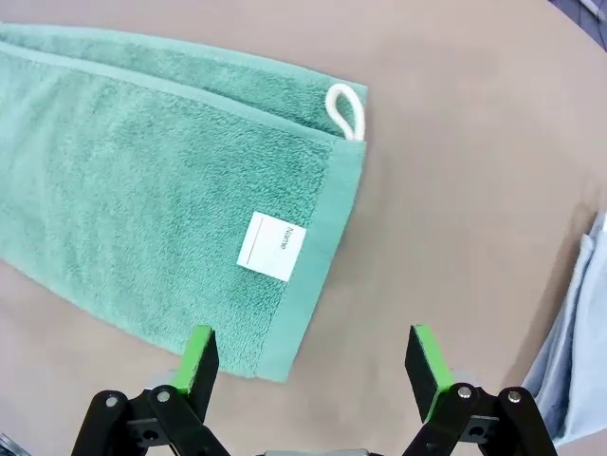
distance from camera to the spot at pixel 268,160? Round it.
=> 19 cm.
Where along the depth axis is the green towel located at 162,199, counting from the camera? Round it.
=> 19 cm.
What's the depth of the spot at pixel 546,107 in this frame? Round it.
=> 18 cm.
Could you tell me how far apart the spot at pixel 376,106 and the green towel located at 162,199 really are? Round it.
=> 14 cm.
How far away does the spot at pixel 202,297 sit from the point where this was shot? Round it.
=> 20 cm.
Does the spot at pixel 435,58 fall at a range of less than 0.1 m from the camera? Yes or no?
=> No.
